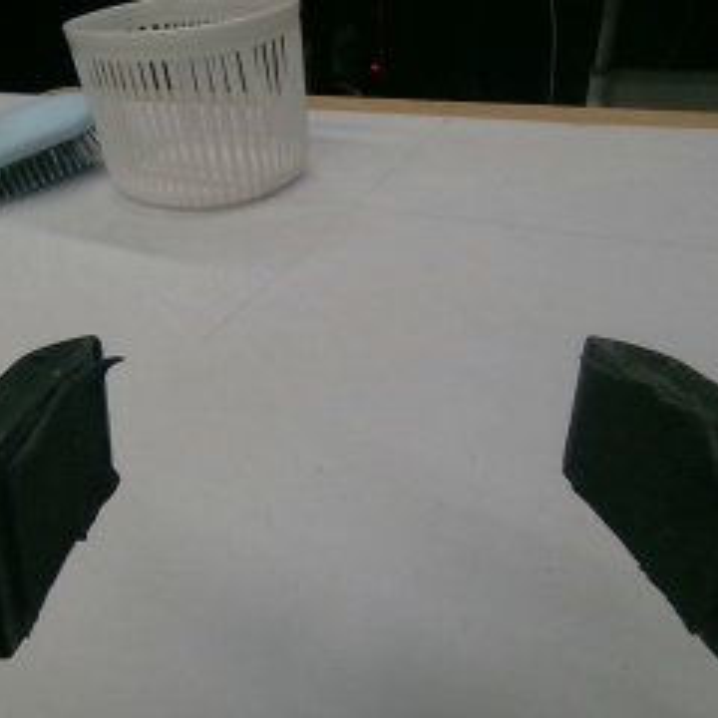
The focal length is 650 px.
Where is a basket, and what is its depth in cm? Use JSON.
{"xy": [186, 64], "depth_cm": 30.9}
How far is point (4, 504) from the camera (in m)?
0.068
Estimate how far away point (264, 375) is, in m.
0.236
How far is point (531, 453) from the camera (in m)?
0.193
